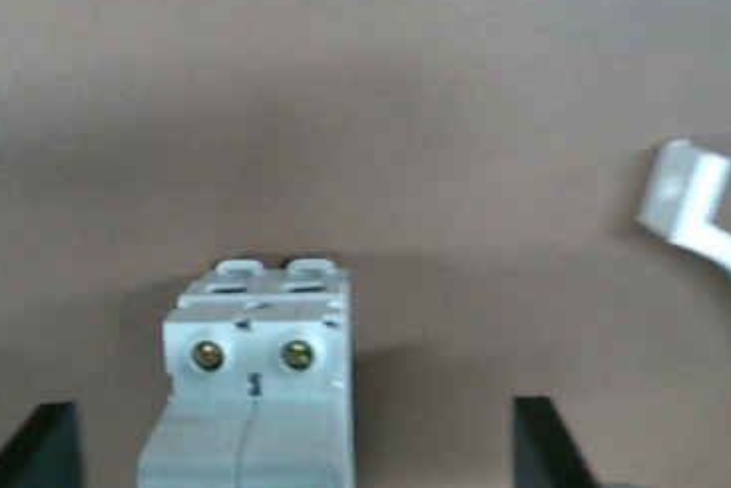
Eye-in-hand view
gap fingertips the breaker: 0.032 meters
